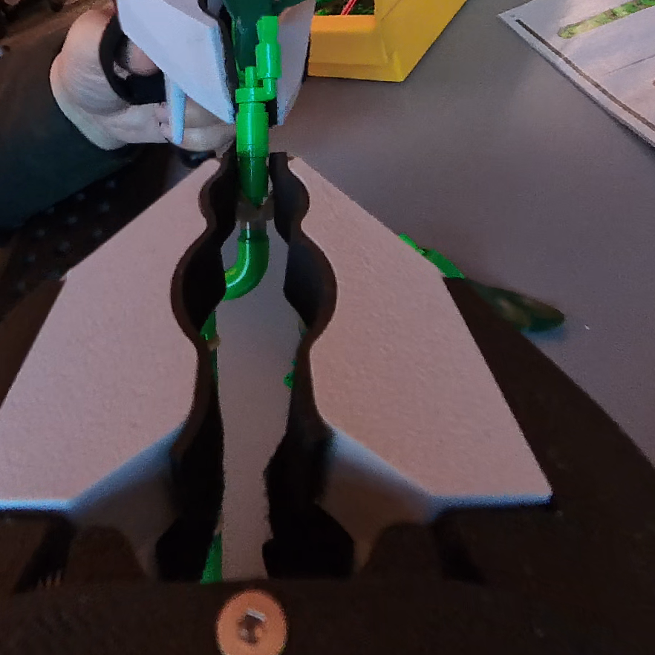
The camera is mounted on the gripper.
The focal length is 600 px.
Question: What distance is pixel column 617, row 341 from the camera at in cm? Digits only.
Answer: 22.7

Question: Which lies at a shorter distance from the camera: pixel column 116, row 365 or pixel column 532, row 41?
Answer: pixel column 116, row 365

Question: Pixel column 608, row 394 and pixel column 455, row 646: which of them is farther from the lens?
Answer: pixel column 608, row 394

Question: Pixel column 44, row 633 and pixel column 532, row 238: which of them is farther from the lens?
Answer: pixel column 532, row 238

Question: distance from pixel column 455, row 646 to pixel column 44, row 633 in cm? Digits only.
Answer: 3.4

